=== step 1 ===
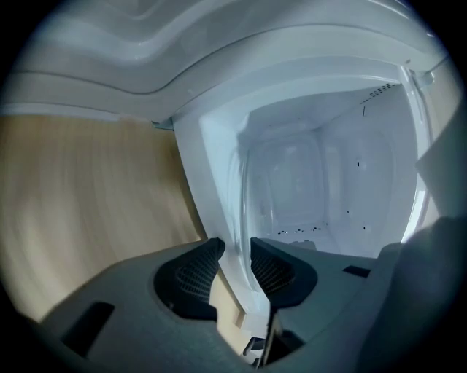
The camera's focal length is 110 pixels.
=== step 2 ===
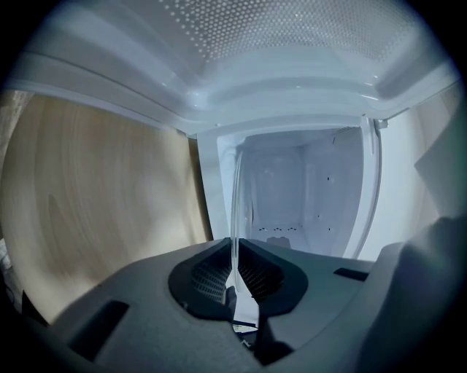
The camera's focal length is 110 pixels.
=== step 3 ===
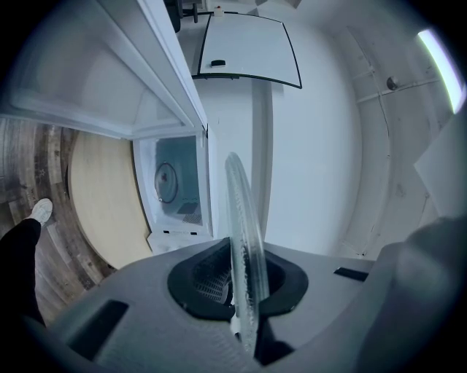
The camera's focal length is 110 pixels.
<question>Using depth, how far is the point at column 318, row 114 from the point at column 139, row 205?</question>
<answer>1635 mm</answer>
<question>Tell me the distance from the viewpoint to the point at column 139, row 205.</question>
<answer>307 mm</answer>
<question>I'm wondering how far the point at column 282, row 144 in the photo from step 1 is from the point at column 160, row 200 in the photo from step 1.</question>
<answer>307 mm</answer>
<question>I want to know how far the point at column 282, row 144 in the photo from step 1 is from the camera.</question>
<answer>280 mm</answer>
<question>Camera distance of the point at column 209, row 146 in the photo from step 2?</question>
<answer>127 mm</answer>
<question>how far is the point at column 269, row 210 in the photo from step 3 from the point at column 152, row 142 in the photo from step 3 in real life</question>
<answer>1065 mm</answer>
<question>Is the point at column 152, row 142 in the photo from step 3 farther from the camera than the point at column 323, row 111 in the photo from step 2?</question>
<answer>yep</answer>
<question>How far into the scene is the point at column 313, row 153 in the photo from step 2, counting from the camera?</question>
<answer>256 mm</answer>
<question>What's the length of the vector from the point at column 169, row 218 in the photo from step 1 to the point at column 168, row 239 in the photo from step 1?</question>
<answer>20 mm</answer>
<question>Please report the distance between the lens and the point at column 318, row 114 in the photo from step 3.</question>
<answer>910 mm</answer>
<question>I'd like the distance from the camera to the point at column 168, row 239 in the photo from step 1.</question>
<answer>83 mm</answer>
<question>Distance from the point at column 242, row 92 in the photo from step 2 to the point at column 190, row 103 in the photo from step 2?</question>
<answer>40 mm</answer>
